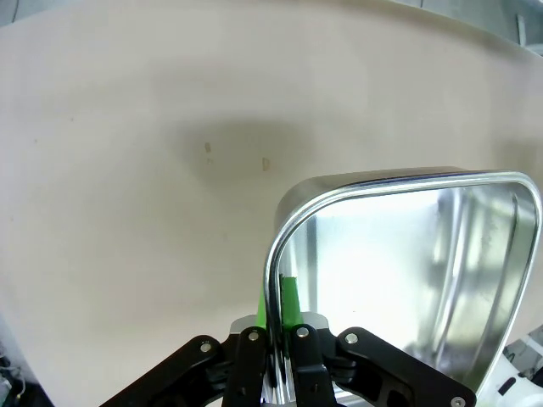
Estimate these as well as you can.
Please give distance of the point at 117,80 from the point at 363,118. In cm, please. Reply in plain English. approx 25.3 centimeters
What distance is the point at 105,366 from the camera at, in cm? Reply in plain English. The camera is 33.4 centimeters from the point at 105,366.
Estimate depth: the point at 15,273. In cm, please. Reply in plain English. Looks like 27.8 centimeters.
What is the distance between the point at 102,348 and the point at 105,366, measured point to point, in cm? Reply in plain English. Around 3.4 centimeters, point to point.
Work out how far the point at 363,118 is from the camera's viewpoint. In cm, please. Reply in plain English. It's 30.8 centimeters away.
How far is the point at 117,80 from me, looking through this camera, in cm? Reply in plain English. Roughly 25.3 centimeters.
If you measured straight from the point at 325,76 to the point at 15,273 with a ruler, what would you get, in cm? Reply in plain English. They're about 42.6 centimeters apart.
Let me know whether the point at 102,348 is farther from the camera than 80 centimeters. no
